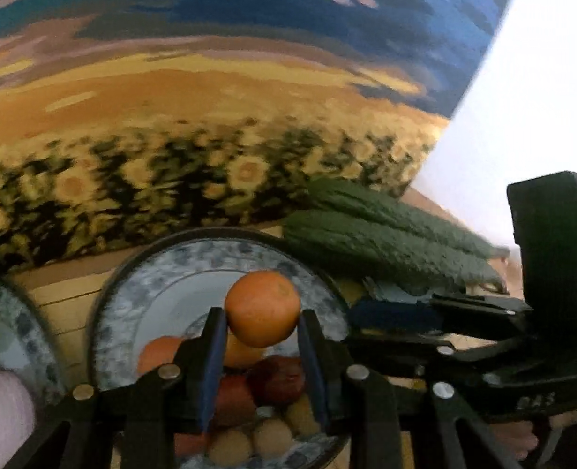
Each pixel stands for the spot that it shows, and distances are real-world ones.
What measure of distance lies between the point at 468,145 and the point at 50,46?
383 millimetres

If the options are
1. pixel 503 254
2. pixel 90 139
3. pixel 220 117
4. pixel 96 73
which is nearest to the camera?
pixel 96 73

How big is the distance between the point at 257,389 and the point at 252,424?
2.1cm

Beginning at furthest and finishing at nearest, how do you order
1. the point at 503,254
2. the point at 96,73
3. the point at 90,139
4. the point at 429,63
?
the point at 503,254, the point at 429,63, the point at 90,139, the point at 96,73

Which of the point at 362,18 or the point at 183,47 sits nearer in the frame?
the point at 183,47

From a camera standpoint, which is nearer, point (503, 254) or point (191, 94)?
point (191, 94)

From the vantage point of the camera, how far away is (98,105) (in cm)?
10.1

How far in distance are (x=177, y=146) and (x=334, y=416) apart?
14.5 centimetres

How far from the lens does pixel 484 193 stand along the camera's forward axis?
0.321 metres

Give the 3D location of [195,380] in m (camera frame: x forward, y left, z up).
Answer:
(0.071, 0.026, -0.042)

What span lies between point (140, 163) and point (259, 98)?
0.246 ft

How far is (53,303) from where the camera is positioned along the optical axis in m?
0.137

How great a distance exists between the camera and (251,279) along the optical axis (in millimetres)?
121

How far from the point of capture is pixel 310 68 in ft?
0.469

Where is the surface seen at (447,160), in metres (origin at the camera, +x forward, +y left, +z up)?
(0.312, -0.200, 0.093)

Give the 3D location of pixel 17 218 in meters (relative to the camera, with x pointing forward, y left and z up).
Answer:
(0.111, 0.157, 0.011)

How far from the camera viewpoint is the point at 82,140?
0.109 meters

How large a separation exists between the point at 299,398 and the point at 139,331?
10.1cm

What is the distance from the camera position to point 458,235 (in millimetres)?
248

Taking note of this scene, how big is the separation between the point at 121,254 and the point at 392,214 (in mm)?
208

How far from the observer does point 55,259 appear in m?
0.150

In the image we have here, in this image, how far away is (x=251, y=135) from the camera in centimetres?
16.4

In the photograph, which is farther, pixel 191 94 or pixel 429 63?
pixel 429 63
